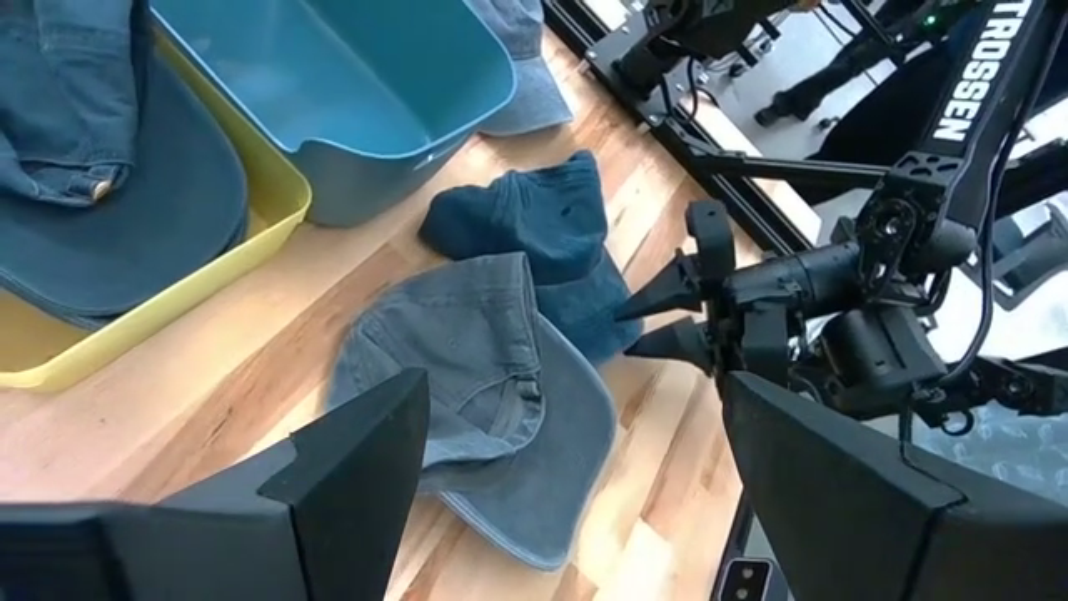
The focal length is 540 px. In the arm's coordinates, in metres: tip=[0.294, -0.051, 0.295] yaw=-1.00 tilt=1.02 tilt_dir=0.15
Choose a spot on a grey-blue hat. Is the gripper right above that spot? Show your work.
Grey-blue hat: at (476, 393)
Spot straight below the gripper: (281, 549)
Gap right in the picture ≈ 0.113 m
Gap up in the picture ≈ 0.119 m
Picture right, in the arm's axes = (cos(yaw), sin(yaw)) = (cos(-1.00), sin(-1.00)) = (0.540, -0.841)
Picture up, in the arm's axes = (-sin(yaw), cos(yaw)) = (0.841, 0.540)
Move = gap right × picture right + gap up × picture up = 0.113 × (0.540, -0.841) + 0.119 × (0.841, 0.540) = (0.161, -0.031) m
Goal = tip + move = (0.294, -0.051) + (0.161, -0.031) = (0.455, -0.082) m
Distance to move = √(0.161² + (-0.031)²) = 0.164 m
Lined up (within 0.02 m)? 0.164 ≥ 0.02, so no
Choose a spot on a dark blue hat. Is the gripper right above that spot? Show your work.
Dark blue hat: at (534, 234)
Spot straight below the gripper: (281, 549)
Gap right in the picture ≈ 0.130 m
Gap up in the picture ≈ 0.245 m
Picture right, in the arm's axes = (cos(yaw), sin(yaw)) = (cos(-1.00), sin(-1.00)) = (0.540, -0.841)
Picture up, in the arm's axes = (-sin(yaw), cos(yaw)) = (0.841, 0.540)
Move = gap right × picture right + gap up × picture up = 0.130 × (0.540, -0.841) + 0.245 × (0.841, 0.540) = (0.276, 0.023) m
Goal = tip + move = (0.294, -0.051) + (0.276, 0.023) = (0.570, -0.028) m
Distance to move = √(0.276² + 0.023²) = 0.277 m
Lined up (within 0.02 m)? 0.277 ≥ 0.02, so no
